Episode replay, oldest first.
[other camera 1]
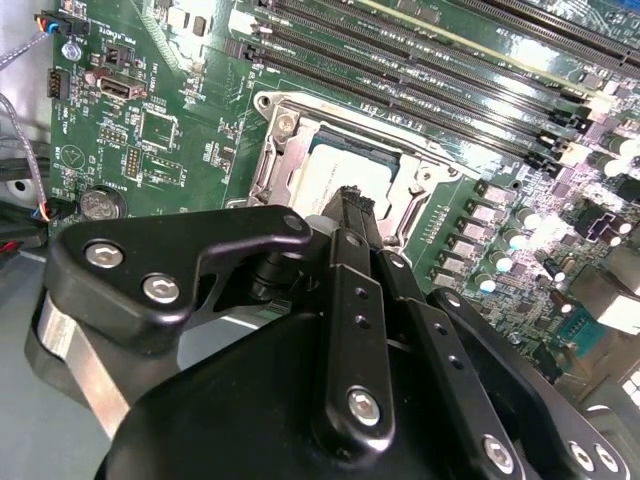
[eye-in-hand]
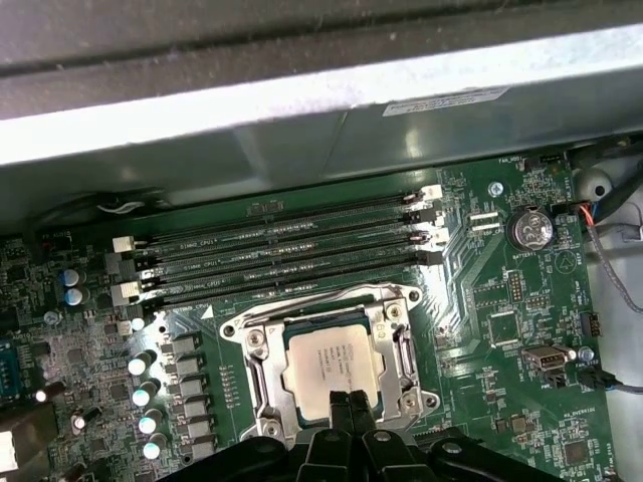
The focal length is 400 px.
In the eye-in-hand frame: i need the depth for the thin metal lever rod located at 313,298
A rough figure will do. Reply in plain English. I'd say 20 centimeters.
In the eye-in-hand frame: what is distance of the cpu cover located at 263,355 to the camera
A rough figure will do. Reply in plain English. Maybe 19 centimeters.
